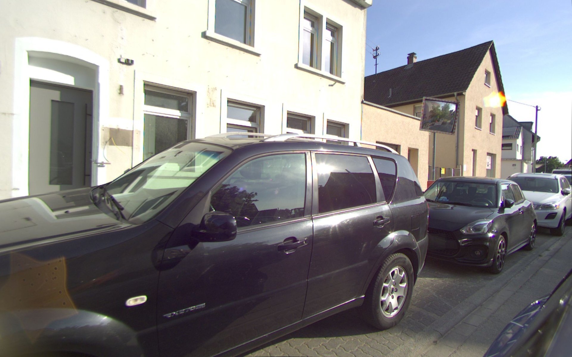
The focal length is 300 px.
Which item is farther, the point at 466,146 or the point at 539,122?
the point at 539,122

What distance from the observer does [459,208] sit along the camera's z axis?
4.93 metres

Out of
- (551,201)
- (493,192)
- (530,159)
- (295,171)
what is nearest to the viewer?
(295,171)

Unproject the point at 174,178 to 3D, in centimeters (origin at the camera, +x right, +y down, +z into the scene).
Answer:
(-69, 2, 189)

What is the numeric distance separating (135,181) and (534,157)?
4715cm

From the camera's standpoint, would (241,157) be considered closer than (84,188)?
Yes

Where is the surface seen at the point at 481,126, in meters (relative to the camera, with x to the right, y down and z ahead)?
(12.83, -3.01, 19.04)

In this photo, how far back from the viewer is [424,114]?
27.1ft

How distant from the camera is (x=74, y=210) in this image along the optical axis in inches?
68.5

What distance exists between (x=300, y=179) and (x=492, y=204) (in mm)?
4505

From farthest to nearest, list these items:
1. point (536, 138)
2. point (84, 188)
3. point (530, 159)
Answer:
point (536, 138), point (530, 159), point (84, 188)

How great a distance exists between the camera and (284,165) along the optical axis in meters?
2.27

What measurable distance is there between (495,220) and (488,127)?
18.8 meters

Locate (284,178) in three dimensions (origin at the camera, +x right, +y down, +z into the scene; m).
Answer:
(0.02, 0.02, 2.10)

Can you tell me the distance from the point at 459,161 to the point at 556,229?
1041 cm

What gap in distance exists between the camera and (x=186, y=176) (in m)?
1.86

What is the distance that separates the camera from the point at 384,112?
11999mm

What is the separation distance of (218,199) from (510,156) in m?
37.6

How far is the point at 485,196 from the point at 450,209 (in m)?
1.88

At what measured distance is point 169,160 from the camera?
2.43m

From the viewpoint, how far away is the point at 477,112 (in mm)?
18454

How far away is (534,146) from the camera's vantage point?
36.7 metres

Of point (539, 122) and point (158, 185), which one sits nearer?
point (158, 185)
